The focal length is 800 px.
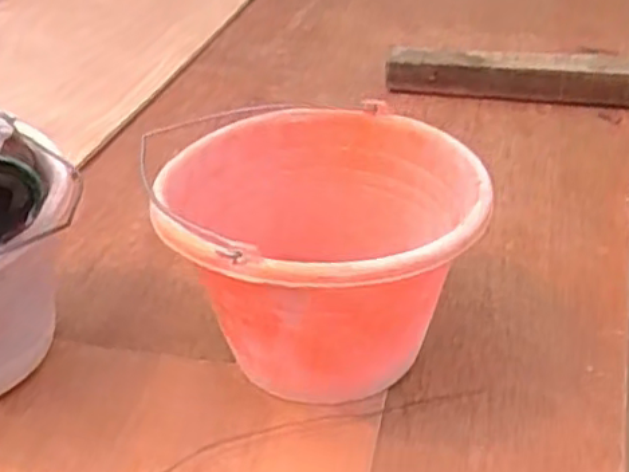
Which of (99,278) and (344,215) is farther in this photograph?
(99,278)

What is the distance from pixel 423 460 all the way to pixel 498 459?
5.6cm

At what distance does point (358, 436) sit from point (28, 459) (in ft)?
0.83

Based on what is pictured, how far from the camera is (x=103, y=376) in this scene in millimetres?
677

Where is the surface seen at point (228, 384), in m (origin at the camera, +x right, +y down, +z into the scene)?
(-0.071, 0.122, 0.655)

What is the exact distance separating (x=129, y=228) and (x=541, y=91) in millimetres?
573

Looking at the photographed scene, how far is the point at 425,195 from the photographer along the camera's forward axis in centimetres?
70.1

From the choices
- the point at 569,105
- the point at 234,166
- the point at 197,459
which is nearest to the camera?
the point at 197,459

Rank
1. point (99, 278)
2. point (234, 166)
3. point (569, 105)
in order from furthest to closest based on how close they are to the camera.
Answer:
point (569, 105), point (99, 278), point (234, 166)

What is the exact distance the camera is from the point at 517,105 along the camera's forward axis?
110.1cm

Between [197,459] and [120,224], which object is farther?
[120,224]

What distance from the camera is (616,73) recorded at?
1.08 meters

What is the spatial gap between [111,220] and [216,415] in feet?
1.17

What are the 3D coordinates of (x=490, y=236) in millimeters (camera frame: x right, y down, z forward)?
(180, 1, 815)

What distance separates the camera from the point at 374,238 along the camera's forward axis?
730 millimetres

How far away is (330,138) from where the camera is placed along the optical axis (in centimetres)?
71.8

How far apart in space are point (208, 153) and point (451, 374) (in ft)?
0.91

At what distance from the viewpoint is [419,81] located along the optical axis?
3.678 ft

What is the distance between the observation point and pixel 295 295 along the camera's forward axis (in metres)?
0.53

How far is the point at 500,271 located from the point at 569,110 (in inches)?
15.50

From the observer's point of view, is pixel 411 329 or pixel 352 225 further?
pixel 352 225

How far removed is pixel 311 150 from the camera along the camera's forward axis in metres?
0.72

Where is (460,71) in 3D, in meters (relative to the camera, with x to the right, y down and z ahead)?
(0.208, -0.234, 1.130)
